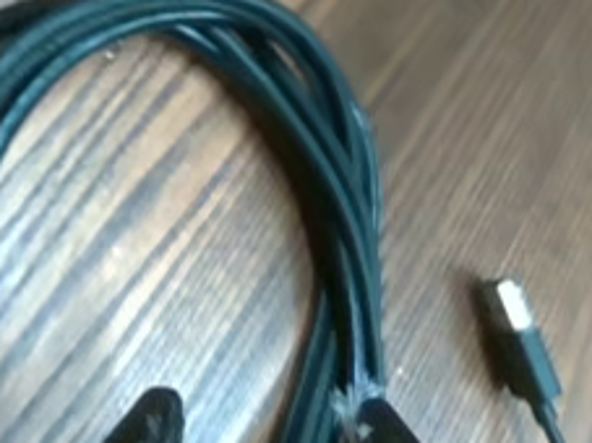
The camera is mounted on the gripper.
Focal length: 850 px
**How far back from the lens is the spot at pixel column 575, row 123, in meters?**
0.242 meters or so.

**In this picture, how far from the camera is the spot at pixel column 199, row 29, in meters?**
0.169 meters, roughly.

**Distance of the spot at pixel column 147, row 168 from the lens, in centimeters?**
The spot at pixel column 147, row 168 sits about 16.7 centimeters away.

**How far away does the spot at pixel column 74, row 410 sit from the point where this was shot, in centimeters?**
15.8 centimeters from the camera.

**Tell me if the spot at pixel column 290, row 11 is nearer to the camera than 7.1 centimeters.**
Nope.

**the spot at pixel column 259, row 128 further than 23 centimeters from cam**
Nope.

